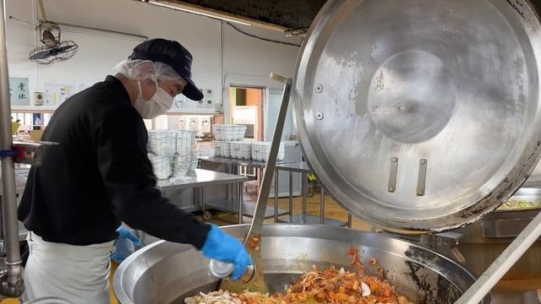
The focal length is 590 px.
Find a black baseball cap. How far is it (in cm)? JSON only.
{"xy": [171, 59], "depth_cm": 224.1}
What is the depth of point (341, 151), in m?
1.826
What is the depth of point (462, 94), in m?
1.630
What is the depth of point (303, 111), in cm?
184.6
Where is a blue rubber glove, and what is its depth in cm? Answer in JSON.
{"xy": [226, 251], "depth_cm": 191.2}
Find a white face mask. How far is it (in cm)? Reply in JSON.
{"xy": [153, 103], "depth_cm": 231.3}
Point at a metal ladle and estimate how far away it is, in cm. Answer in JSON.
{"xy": [262, 202], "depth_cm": 201.1}
